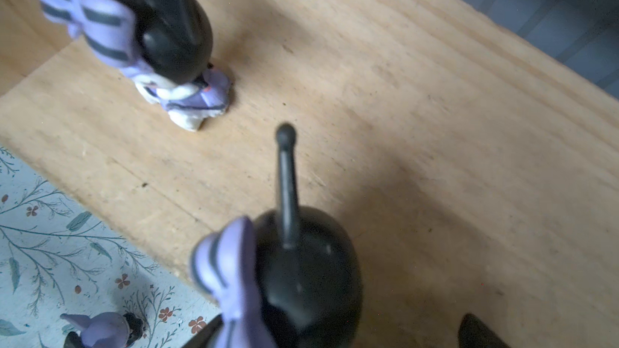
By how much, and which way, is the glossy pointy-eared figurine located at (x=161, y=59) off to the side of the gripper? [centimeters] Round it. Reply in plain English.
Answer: The TCP must translate sideways to align with the glossy pointy-eared figurine located at (x=161, y=59), by 6 centimeters left.
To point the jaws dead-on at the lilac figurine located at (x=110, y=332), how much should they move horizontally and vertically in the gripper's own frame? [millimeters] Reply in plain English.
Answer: The sideways and vertical offset from the gripper's axis to the lilac figurine located at (x=110, y=332) is 208 millimeters left and 125 millimeters down.
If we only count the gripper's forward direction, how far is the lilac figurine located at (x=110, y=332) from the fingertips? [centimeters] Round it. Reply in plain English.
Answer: The approach depth from the fingertips to the lilac figurine located at (x=110, y=332) is about 8 centimeters.
